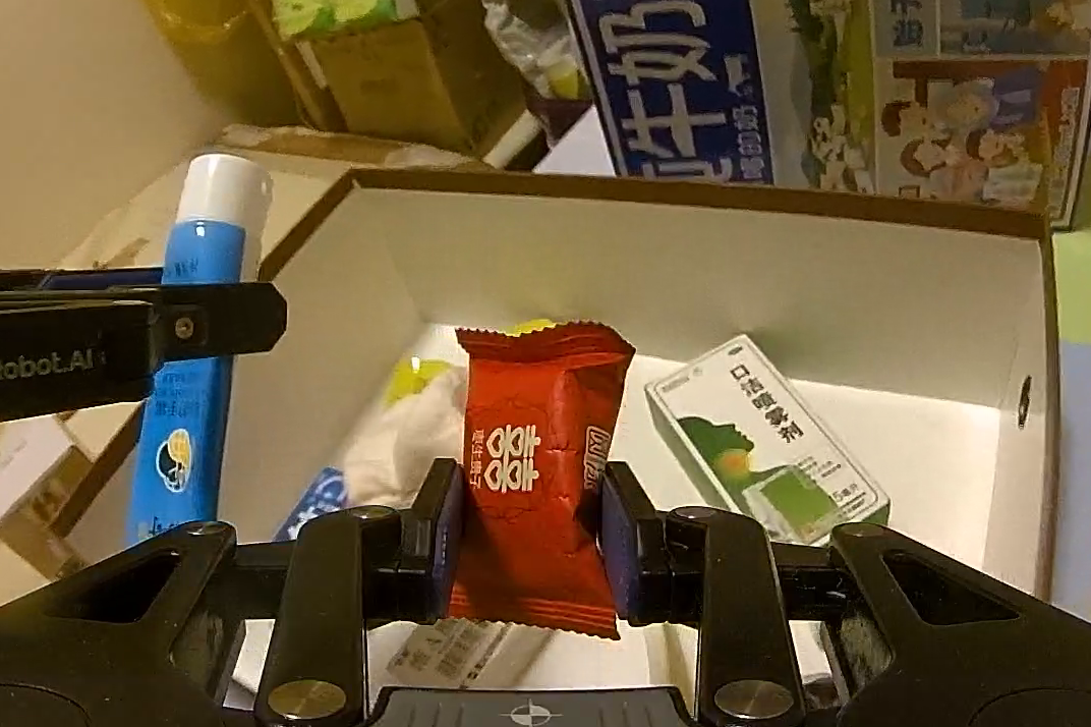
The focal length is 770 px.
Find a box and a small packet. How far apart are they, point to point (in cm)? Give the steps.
Box: at (827, 3), depth: about 32.9 cm
Small packet: at (544, 394), depth: about 13.9 cm
Offset in the image plane: about 21.3 cm
Depth offset = 32.9 - 13.9 = 19.0 cm
Straight-line distance = sqrt(offset in the image plane^2 + depth offset^2) = sqrt(21.3^2 + 19.0^2) = 28.5 cm
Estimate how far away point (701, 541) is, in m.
0.098
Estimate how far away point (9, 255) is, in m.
1.336
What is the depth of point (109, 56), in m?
1.375
